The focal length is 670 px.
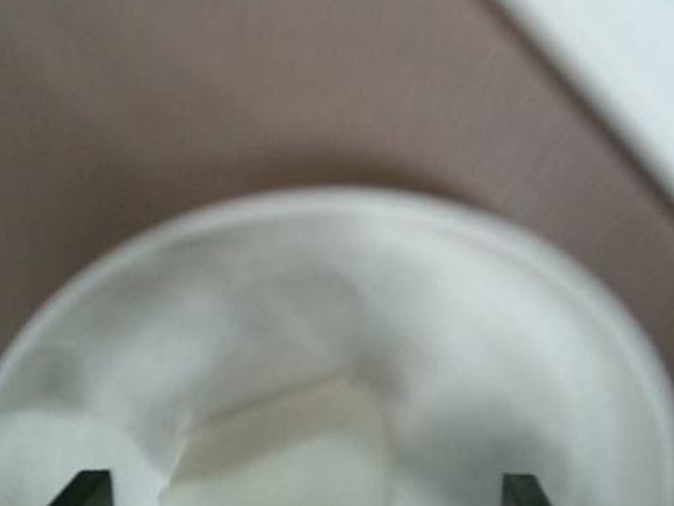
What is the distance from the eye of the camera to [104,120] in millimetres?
169

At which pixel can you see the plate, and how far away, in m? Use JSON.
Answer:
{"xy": [484, 342], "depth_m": 0.180}

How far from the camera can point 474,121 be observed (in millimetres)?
173

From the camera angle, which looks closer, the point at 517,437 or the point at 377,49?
the point at 377,49

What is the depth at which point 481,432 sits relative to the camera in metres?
0.19

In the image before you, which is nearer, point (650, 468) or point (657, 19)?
point (657, 19)

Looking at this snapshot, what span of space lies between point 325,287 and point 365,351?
22mm

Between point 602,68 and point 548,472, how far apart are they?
0.12 metres

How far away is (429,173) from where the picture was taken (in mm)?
177

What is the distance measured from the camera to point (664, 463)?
19.2cm

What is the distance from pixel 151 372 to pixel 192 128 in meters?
0.07

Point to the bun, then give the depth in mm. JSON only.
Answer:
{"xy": [282, 486], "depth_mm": 175}

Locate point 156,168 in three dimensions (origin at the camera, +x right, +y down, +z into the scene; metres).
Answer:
(-0.046, -0.022, 0.173)

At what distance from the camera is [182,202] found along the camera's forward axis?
0.18 metres

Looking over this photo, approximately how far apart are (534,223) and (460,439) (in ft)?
0.21

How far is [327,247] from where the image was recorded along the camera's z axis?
0.17 m

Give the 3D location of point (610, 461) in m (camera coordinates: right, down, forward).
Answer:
(0.080, 0.061, 0.192)

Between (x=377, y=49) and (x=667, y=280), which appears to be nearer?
(x=377, y=49)

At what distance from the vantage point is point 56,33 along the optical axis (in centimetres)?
16.2
